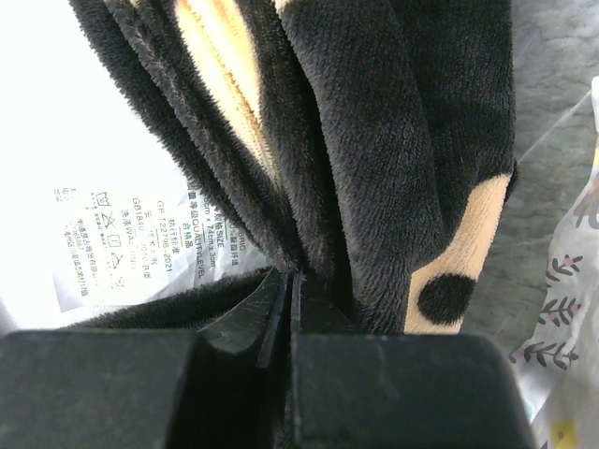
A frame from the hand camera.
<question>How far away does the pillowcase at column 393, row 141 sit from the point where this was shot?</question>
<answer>From where the picture was taken, the pillowcase at column 393, row 141 is about 10.8 cm away.</answer>
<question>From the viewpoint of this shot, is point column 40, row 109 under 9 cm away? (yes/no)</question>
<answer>no</answer>
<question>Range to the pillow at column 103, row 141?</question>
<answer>In this image, the depth of the pillow at column 103, row 141 is roughly 12.5 cm.</answer>
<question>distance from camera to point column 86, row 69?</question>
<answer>The distance between the camera and point column 86, row 69 comes out to 12.3 cm.</answer>
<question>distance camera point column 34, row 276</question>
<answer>From the viewpoint of this photo, point column 34, row 276 is 13.8 cm away.</answer>
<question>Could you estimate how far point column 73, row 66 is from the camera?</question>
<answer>The camera is separated from point column 73, row 66 by 12.4 cm.</answer>
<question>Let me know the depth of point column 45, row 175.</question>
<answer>The camera sees point column 45, row 175 at a depth of 12.6 cm.</answer>
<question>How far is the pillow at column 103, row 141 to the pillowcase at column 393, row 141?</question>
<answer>The pillowcase at column 393, row 141 lies at a distance from the pillow at column 103, row 141 of about 9.6 cm.</answer>
